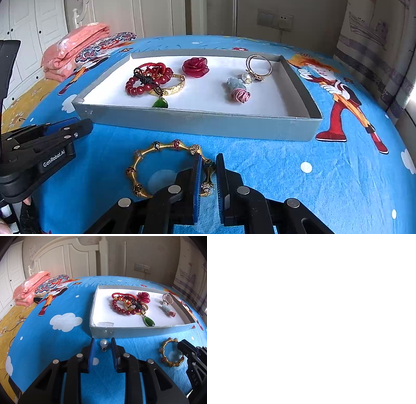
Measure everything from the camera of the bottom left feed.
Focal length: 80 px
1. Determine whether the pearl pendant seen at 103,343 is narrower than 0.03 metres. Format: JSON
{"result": true}
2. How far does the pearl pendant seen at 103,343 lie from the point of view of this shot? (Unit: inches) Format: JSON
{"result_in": 4.7}
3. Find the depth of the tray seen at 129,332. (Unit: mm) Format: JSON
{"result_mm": 121}
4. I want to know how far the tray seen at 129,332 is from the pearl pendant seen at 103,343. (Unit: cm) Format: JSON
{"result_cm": 4.4}
